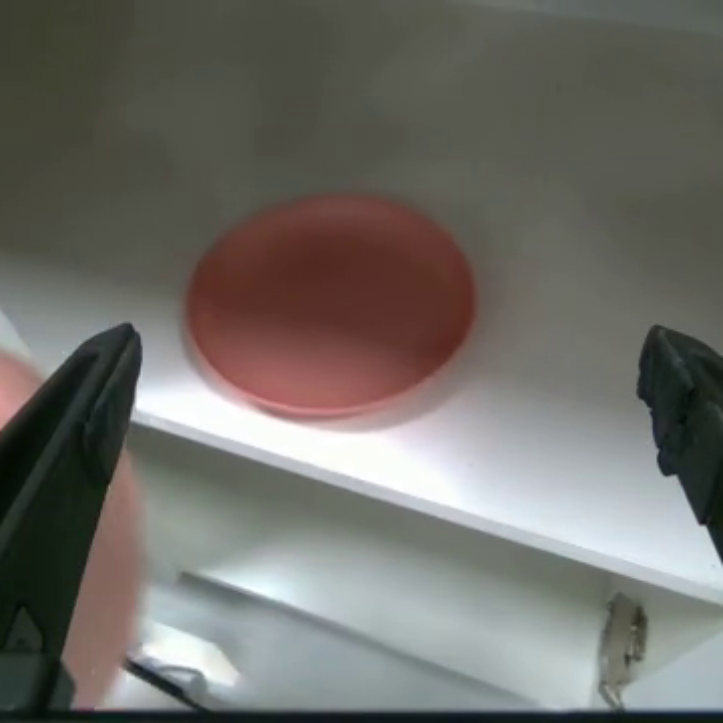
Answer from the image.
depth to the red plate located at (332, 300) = 37.0 centimetres.
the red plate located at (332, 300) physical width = 15.6 centimetres.
